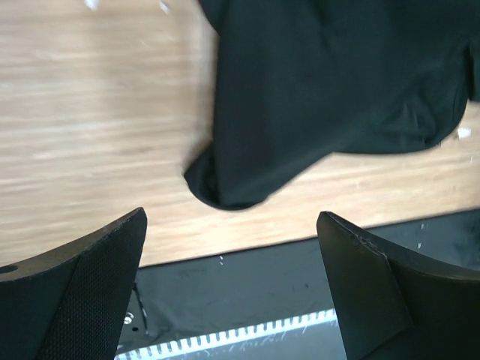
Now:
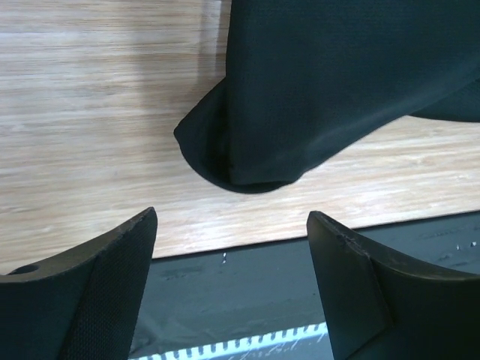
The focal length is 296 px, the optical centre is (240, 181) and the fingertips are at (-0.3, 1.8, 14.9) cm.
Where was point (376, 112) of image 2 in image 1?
[317, 148]
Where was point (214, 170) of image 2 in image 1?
[208, 196]
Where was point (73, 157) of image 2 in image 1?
[117, 193]
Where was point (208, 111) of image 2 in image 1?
[204, 161]
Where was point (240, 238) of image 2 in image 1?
[231, 244]
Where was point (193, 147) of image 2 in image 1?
[195, 183]
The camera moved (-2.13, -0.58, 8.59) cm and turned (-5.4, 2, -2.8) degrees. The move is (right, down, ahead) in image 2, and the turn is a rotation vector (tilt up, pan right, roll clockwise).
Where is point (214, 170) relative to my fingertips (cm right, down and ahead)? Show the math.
Match in image 1: (208, 196)
Lens distortion: small, but the point shifts too little to triangulate reliably
Depth by eye ≈ 16.8 cm
Right of the camera = (x − centre x) × depth / focal length = (214 − 240) × 16.8 / 296 = -1.5 cm
Down from the camera = (y − centre y) × depth / focal length = (170 − 181) × 16.8 / 296 = -0.6 cm
Offset = (right, down, depth) − fingertips = (-1.5, -0.6, 16.8) − (-0.3, 1.8, 14.9) = (-1.2, -2.4, 1.9) cm
Between the fingers? no
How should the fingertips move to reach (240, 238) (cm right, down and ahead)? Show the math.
Match in image 1: (231, 244)
Lens distortion: small
Without the rotation = (231, 244) rotated by (5.4, -2, 2.8) degrees = (219, 215)
Disparity in y = 215 − 238 = -23 px
Pixels from centre = 215 − 181 = 34 px
Depth = (focal length × move down − pixels from centre × move ahead) / disparity = (296 × (-0.58) − 34 × 8.59) / (-23) = (-171.68 − 292.06) / (-23) = -463.74 / (-23) = 20.2 cm
Right of the camera = (x − centre x) × depth / focal length = (240 − 240) × 20.2 / 296 = 0.0 cm
Down from the camera = (y − centre y) × depth / focal length = (238 − 181) × 20.2 / 296 = 3.9 cm
Offset = (right, down, depth) − fingertips = (0.0, 3.9, 20.2) − (-0.3, 1.8, 14.9) = (0.3, 2.1, 5.3) cm
Between the fingers? no
